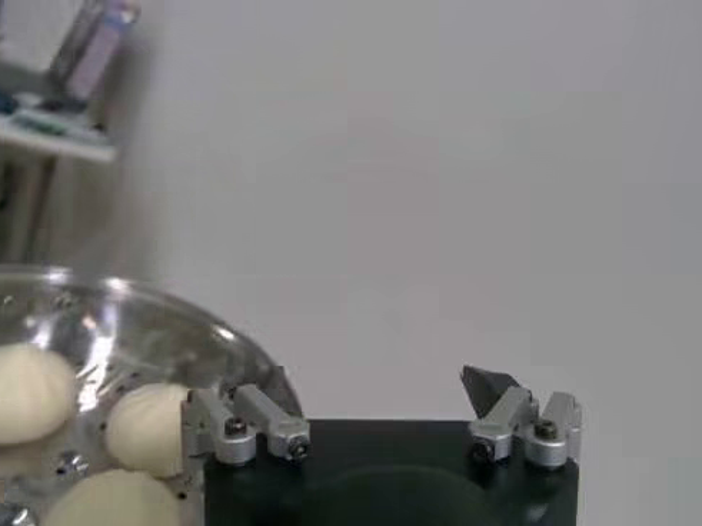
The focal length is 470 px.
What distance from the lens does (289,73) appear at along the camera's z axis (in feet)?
2.301

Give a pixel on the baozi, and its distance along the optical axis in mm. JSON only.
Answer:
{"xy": [9, 393], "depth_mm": 314}

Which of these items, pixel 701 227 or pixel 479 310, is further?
pixel 479 310

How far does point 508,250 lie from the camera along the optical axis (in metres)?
0.437

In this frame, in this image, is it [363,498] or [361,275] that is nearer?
[363,498]

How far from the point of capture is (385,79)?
564 mm

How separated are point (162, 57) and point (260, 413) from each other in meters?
1.063

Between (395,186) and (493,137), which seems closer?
(493,137)

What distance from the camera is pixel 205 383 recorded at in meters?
0.389

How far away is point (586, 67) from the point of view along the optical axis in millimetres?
403

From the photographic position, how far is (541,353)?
1.335ft

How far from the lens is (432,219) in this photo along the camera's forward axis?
0.500 metres

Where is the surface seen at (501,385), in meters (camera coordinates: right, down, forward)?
(0.064, 0.052, 0.197)

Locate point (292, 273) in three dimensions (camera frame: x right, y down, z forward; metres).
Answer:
(-0.082, 0.015, 0.659)

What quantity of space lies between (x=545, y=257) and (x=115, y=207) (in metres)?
1.037

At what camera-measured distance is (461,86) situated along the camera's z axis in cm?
48.8

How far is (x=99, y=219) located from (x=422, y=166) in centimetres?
99.1

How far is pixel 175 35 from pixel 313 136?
0.551 meters
